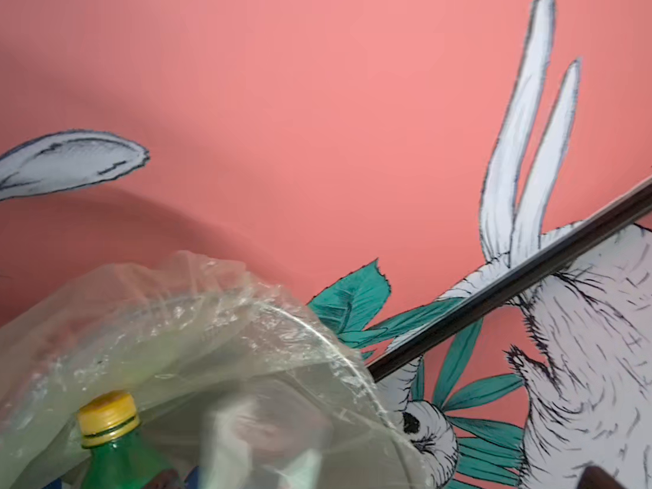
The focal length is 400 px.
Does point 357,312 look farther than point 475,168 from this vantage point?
Yes

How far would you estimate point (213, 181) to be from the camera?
32.8cm

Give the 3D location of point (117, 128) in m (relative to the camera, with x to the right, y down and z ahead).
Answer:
(-0.128, -0.067, 0.272)

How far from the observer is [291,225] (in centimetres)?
39.8

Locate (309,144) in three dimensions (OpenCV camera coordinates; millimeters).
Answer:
(-12, -75, 330)

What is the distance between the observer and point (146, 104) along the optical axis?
0.266 meters

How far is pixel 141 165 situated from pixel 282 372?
16.7 centimetres

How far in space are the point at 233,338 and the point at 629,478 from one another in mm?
594

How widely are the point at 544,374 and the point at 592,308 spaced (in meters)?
0.125

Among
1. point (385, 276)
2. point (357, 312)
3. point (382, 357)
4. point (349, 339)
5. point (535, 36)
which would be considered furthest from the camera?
point (382, 357)

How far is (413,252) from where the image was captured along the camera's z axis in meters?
0.510

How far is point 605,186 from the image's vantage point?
0.523 metres

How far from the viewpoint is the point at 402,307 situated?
62.2 cm

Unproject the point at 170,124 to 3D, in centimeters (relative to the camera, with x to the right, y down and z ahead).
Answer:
(-10.0, -7.3, 28.1)

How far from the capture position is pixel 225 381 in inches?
11.55

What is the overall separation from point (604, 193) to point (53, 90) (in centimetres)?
62.8

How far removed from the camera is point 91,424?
22.9cm

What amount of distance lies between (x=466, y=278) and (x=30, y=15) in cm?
56.1

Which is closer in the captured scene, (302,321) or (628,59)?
(302,321)

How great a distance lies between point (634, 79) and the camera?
15.04 inches

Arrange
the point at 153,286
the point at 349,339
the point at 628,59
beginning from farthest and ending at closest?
the point at 349,339 → the point at 628,59 → the point at 153,286

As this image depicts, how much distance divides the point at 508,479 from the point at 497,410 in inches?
3.96

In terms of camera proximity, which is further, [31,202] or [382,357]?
[382,357]
